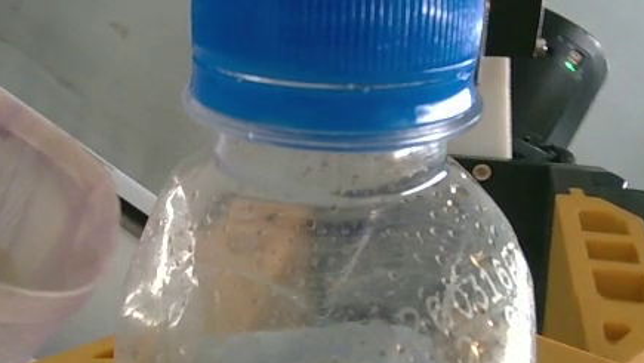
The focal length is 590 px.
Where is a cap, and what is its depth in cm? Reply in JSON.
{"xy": [338, 20], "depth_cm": 6.0}
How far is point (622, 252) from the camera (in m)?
0.133
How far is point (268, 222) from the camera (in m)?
0.064
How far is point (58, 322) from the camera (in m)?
0.305
